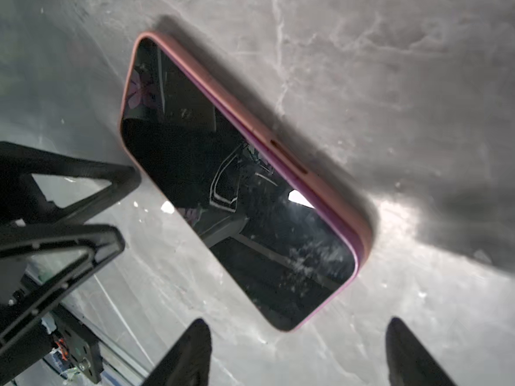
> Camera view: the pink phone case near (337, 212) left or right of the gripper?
right
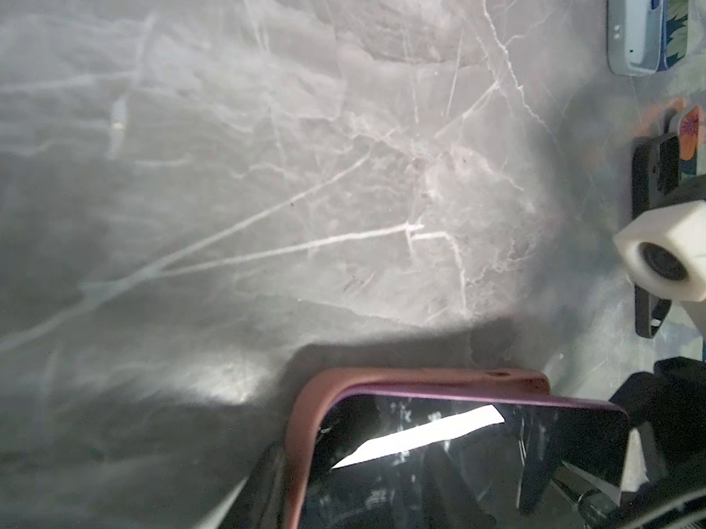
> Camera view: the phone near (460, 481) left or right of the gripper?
right
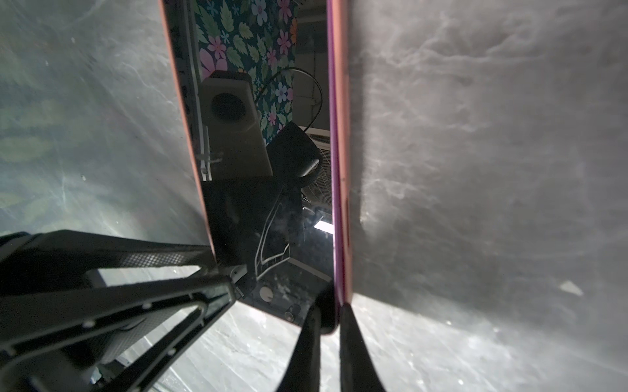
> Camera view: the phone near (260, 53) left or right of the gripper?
left
